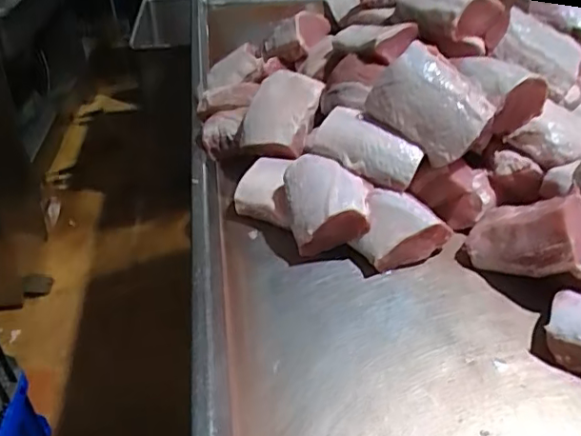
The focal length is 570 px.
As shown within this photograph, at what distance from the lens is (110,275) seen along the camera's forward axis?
184.0 cm

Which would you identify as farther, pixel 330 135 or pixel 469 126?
pixel 330 135

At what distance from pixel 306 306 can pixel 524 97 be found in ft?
1.455

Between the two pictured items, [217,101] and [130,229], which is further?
[130,229]

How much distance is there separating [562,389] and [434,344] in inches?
5.87

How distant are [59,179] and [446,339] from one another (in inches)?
72.17

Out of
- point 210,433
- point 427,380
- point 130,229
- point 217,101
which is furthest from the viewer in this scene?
point 130,229

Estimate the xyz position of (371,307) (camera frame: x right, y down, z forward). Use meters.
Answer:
(0.109, 0.119, 0.763)

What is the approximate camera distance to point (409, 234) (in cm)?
78.8

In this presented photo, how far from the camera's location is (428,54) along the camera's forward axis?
838 mm

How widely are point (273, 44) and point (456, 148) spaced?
0.475 metres

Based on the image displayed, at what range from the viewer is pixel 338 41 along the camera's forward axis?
39.46 inches

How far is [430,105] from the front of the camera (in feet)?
2.696

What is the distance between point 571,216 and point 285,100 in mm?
523

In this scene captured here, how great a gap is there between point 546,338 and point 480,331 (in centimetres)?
7.6

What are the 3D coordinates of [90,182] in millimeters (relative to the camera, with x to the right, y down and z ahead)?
(-752, -134, 2136)

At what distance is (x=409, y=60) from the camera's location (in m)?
0.833

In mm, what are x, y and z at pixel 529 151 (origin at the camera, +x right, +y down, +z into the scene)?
(357, -99, 852)

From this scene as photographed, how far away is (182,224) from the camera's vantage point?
2115 mm

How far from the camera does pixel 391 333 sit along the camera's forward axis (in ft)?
2.379

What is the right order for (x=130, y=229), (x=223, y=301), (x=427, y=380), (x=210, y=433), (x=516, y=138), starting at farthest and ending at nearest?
(x=130, y=229) → (x=516, y=138) → (x=223, y=301) → (x=427, y=380) → (x=210, y=433)

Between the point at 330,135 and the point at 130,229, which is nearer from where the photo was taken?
the point at 330,135

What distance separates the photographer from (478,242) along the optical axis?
80.3cm
